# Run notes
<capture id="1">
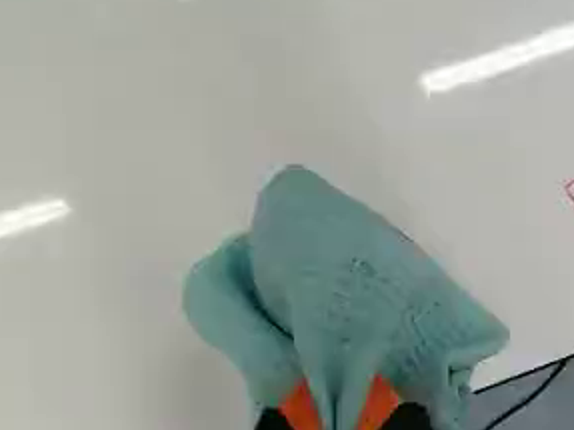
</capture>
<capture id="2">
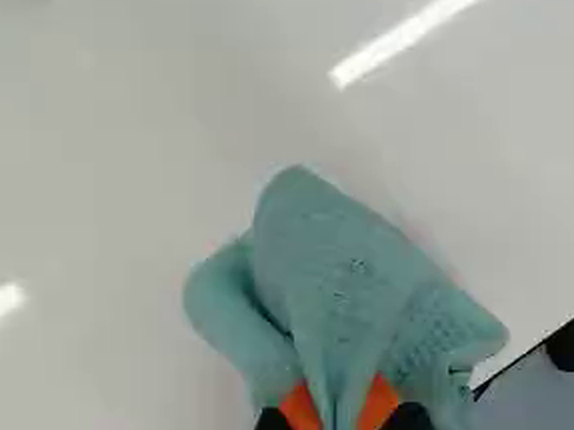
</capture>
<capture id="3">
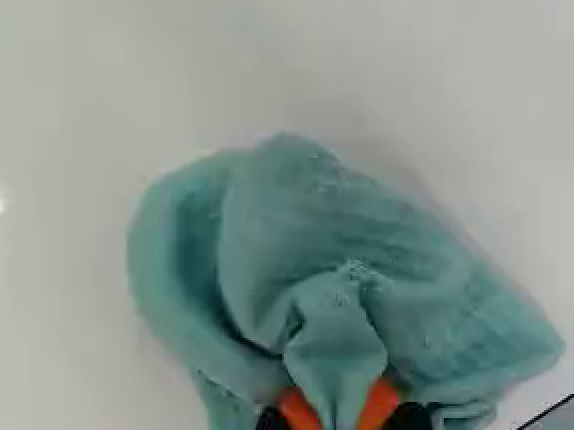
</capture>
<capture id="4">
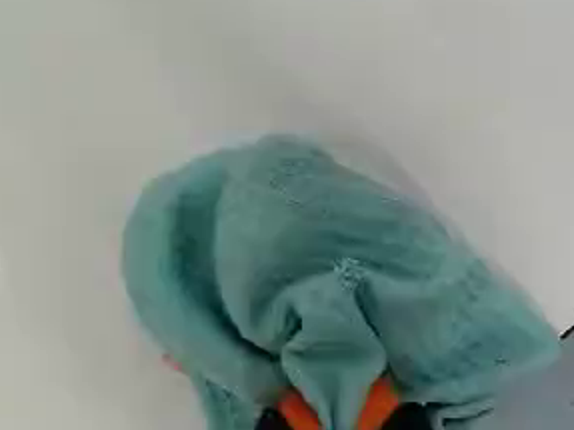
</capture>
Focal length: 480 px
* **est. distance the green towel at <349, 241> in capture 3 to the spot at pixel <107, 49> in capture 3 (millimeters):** 125
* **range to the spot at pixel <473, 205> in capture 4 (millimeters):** 199
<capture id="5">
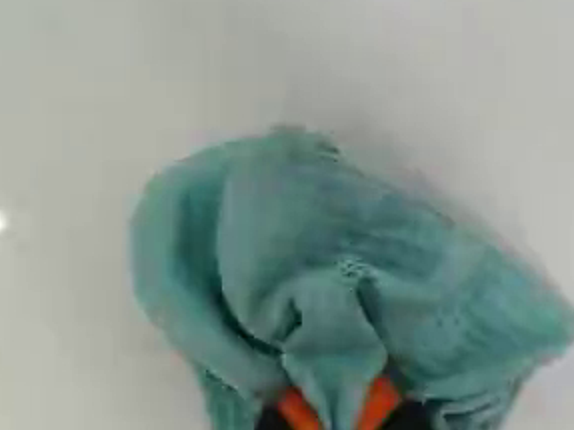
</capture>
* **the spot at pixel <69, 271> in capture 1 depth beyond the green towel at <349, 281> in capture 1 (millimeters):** 156
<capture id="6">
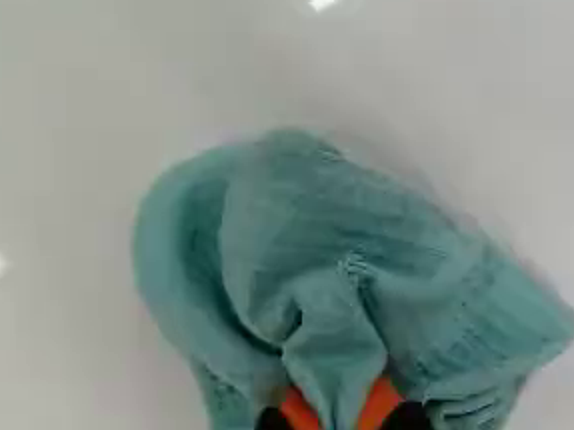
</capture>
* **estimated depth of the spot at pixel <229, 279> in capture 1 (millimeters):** 225
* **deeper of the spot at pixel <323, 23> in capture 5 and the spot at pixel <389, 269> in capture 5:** spot at pixel <323, 23> in capture 5
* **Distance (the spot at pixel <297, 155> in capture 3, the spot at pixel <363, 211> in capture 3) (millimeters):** 31
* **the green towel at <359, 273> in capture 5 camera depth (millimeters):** 171
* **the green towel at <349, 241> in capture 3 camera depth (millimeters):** 176
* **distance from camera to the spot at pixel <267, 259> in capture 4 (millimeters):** 179
